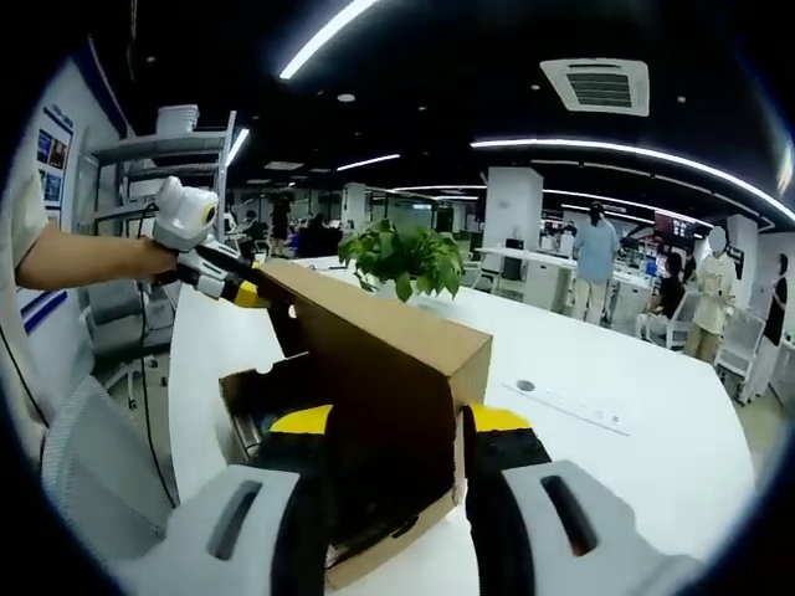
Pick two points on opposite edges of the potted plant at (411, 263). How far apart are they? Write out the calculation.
Physical size ≈ 35.8 cm
Opposite edges: (339, 244), (460, 277)
Size in the image = sqrt((460 - 339)^2 + (277 - 244)^2) = 125 px
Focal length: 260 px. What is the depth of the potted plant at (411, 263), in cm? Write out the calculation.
Distance = focal length * physical size / size in the image = 260 * 35.8 / 125 = 74.5 cm
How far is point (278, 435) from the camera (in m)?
0.08
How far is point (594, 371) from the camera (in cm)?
48.9
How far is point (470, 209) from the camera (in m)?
5.95
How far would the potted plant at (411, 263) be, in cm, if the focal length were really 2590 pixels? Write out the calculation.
Distance = focal length * physical size / size in the image = 2590 * 35.8 / 125 = 741.8 cm
